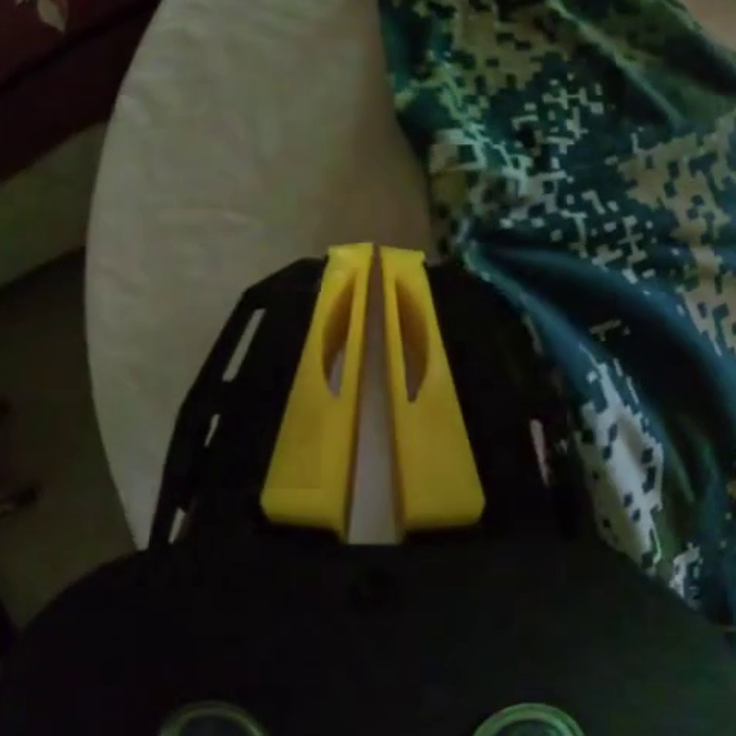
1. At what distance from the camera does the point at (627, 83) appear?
around 17.9 cm
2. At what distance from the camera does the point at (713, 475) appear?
around 20.4 cm
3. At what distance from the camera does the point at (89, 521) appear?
around 120.6 cm
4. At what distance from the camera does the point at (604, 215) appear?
around 19.3 cm
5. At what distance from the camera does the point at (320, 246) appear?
around 20.8 cm
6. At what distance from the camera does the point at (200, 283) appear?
around 21.5 cm
